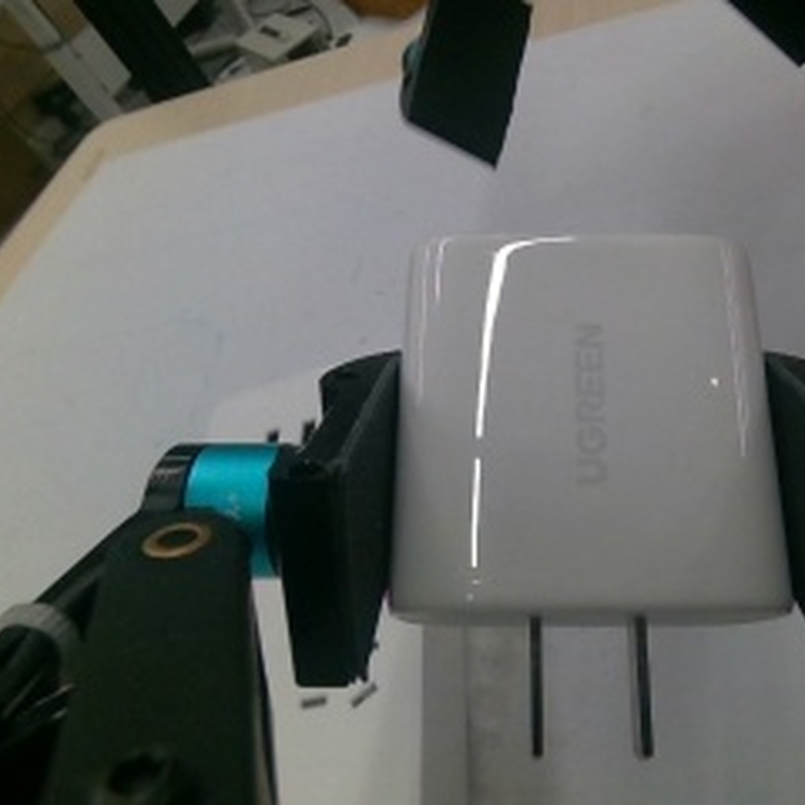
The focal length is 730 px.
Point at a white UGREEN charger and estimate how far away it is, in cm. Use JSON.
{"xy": [588, 494], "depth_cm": 7.8}
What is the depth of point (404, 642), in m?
0.188
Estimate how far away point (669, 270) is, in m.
0.088
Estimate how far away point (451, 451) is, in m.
0.080
